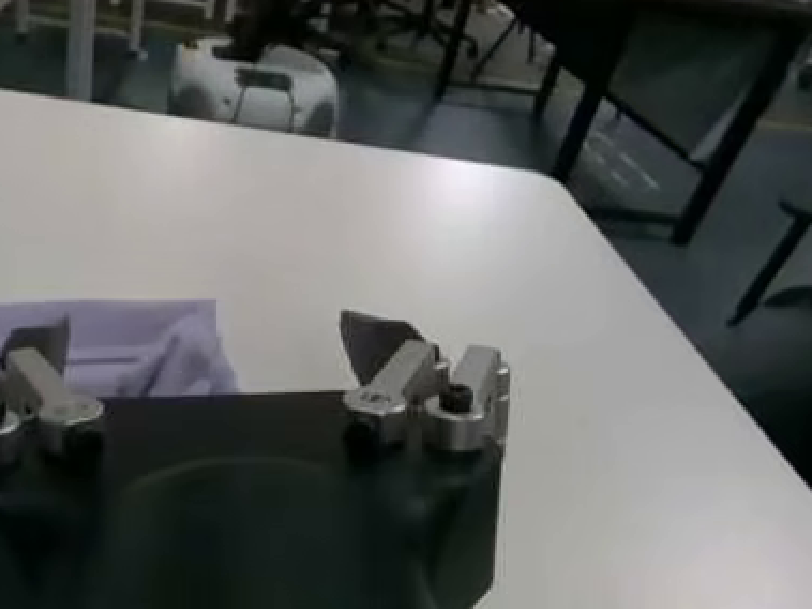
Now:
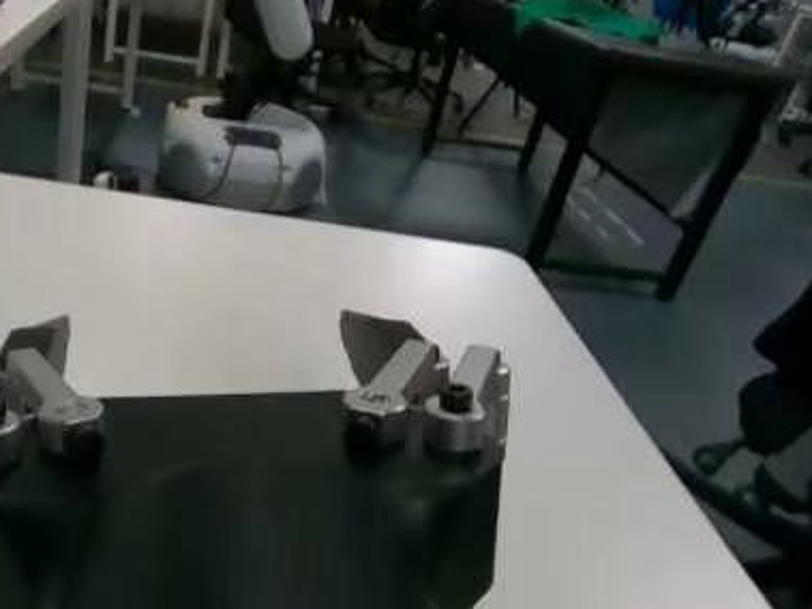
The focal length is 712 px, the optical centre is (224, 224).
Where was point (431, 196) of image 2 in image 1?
[444, 140]
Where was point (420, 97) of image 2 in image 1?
[434, 41]
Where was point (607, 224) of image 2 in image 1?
[622, 168]
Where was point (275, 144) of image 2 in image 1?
[286, 86]
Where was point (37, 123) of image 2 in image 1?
[43, 71]
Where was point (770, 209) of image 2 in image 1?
[788, 154]
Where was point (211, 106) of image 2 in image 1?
[220, 47]
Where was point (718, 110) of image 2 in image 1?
[745, 48]
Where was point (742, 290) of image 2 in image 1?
[758, 235]
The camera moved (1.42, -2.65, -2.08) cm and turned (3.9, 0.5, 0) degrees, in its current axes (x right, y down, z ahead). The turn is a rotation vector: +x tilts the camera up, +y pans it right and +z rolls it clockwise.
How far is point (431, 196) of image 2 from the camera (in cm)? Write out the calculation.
Same point in image 1: (444, 140)
Lens distortion: small
Corrected for the turn = (444, 140) rotated by (-3.9, -0.5, 0) degrees = (436, 189)
Parallax in y = 189 - 196 = -7 px, too small to triangulate
Depth ≈ 281.3 cm
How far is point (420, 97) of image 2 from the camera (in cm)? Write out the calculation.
Same point in image 1: (434, 41)
Lens distortion: small
Corrected for the turn = (434, 41) rotated by (-3.9, -0.5, 0) degrees = (424, 92)
Parallax in y = 92 - 97 = -5 px, too small to triangulate
Depth ≈ 399.3 cm
